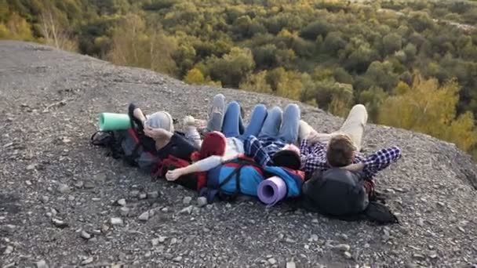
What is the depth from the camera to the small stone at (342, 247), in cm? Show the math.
Edge pixels: (333, 246), (350, 248)
Physical span across the view ≈ 14.4 cm
Span in the image = √((350 - 333)² + (248 - 246)²) = 17 px
Focal length ≈ 450 px
Depth = focal length · physical span / span in the image = 450 · 14.4 / 17 = 381.2 cm
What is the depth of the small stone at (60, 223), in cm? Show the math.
Edge pixels: (51, 221), (68, 226)
Physical span across the view ≈ 15.7 cm
Span in the image = √((68 - 51)² + (226 - 221)²) = 18 px
Depth = focal length · physical span / span in the image = 450 · 15.7 / 18 = 392.5 cm
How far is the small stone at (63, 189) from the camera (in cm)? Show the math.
Edge pixels: (57, 188), (70, 188)
Physical span across the view ≈ 13.5 cm
Span in the image = 70 - 57 = 13 px
Depth = focal length · physical span / span in the image = 450 · 13.5 / 13 = 467.3 cm
